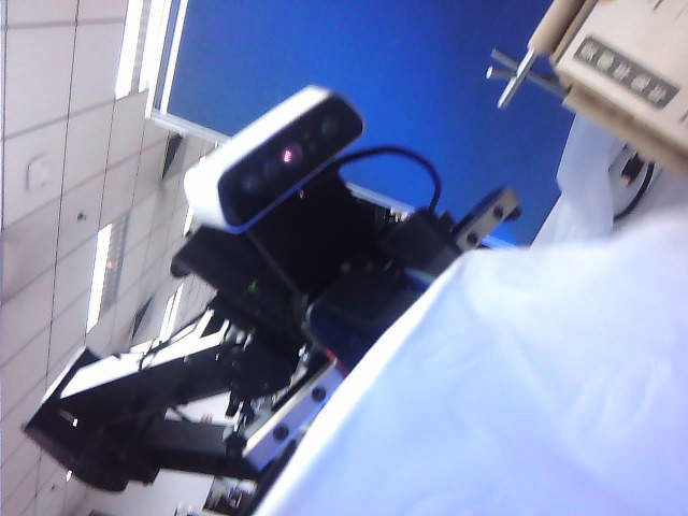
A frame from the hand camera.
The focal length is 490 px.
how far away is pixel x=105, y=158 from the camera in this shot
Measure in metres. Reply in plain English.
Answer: Looks like 3.88 m.
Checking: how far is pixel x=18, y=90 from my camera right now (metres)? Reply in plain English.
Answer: It's roughly 2.71 m from the lens.
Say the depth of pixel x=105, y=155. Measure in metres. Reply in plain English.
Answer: 3.87 m, roughly.
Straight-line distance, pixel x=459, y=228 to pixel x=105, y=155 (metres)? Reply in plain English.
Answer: Roughly 4.21 m in a straight line.
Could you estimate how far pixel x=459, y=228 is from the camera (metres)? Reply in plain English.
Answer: Roughly 0.23 m.
